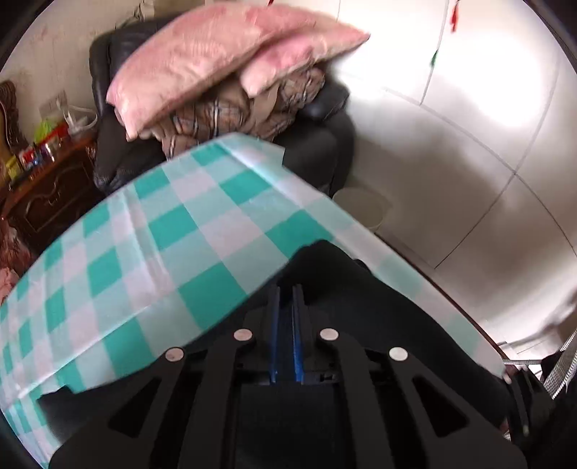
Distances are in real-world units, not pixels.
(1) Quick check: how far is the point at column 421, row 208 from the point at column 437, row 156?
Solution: ~24.1 centimeters
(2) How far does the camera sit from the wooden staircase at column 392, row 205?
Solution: I don't see a wooden staircase.
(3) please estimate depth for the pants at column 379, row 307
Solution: Its depth is about 15.2 centimeters.
